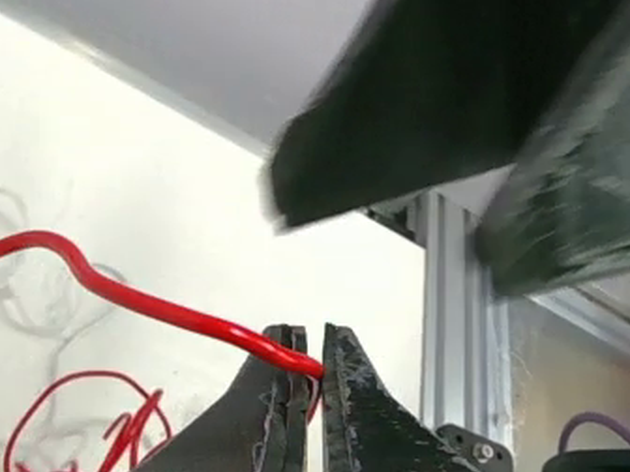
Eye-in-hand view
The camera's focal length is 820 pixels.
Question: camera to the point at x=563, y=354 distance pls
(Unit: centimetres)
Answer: 70.3 cm.

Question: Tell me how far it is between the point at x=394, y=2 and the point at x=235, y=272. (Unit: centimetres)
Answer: 35.2 cm.

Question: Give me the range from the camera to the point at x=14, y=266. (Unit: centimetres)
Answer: 43.5 cm.

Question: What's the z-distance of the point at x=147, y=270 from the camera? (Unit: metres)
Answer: 0.484 m.

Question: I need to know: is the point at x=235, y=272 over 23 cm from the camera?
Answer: Yes.

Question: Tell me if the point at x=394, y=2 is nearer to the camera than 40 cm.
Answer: Yes.

